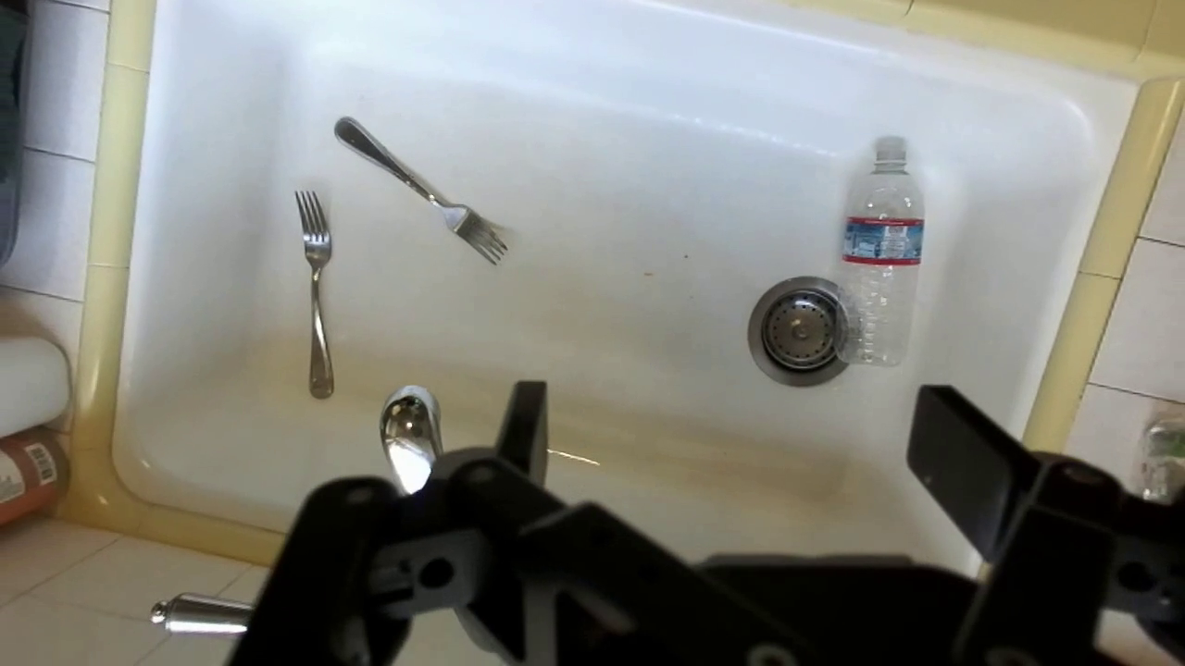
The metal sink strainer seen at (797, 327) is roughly 4 inches across.
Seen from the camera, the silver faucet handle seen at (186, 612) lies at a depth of 14 inches.
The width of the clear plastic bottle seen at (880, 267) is 3 inches.
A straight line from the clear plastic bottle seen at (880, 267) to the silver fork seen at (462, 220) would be 16 inches long.
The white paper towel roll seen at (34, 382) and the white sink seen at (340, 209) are 11 inches apart.
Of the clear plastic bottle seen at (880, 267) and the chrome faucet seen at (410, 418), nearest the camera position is the chrome faucet.
